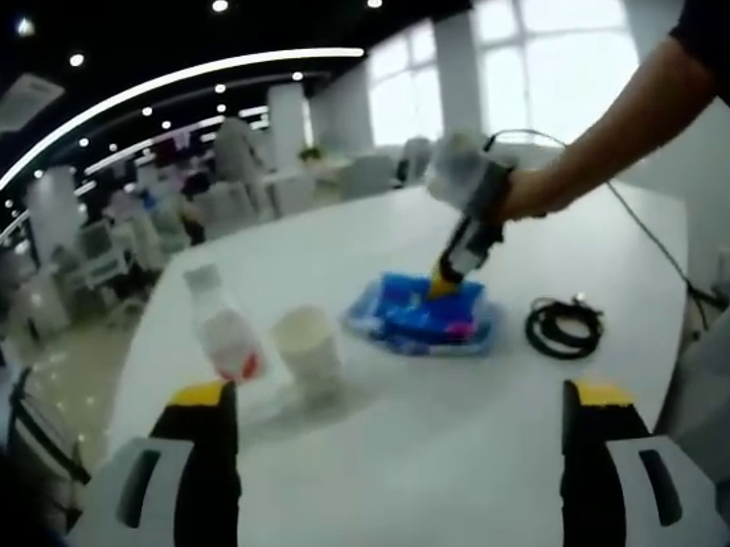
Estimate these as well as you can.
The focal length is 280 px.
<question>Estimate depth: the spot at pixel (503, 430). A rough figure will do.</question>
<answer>It's roughly 21 centimeters from the lens.</answer>
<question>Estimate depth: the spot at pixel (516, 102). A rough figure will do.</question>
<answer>It's roughly 207 centimeters from the lens.</answer>
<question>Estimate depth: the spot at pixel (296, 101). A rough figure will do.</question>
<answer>It's roughly 494 centimeters from the lens.</answer>
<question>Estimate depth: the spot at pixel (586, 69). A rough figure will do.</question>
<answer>It's roughly 128 centimeters from the lens.</answer>
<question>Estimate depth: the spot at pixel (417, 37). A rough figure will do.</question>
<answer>It's roughly 275 centimeters from the lens.</answer>
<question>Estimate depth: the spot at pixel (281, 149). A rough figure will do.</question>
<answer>It's roughly 514 centimeters from the lens.</answer>
